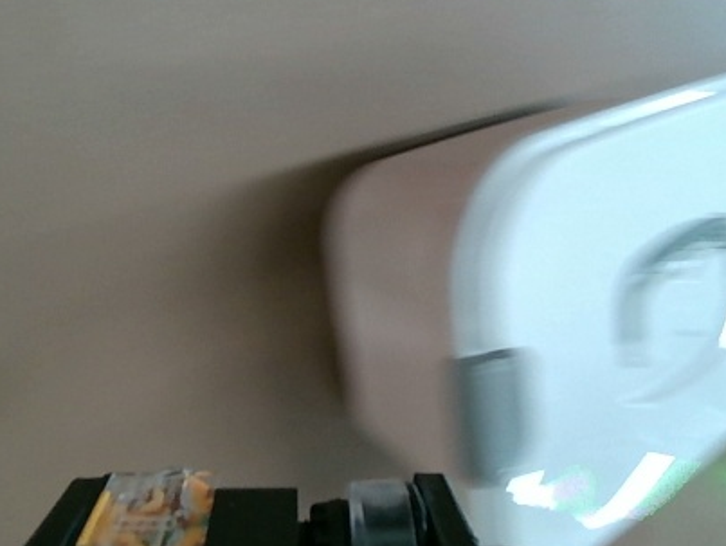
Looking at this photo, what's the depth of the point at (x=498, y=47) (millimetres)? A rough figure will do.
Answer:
500
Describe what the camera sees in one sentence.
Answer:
A blurry close-up of a rounded container with a pale lid and a grey clip on its edge, against a plain beige-grey surface, with dark gripper parts and a small clear-and-orange packaged item along the bottom.
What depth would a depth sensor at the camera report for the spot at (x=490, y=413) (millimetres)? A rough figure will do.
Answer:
323
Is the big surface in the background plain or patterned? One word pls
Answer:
Plain
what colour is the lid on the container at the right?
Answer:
The lid is white with a slight blue tint.
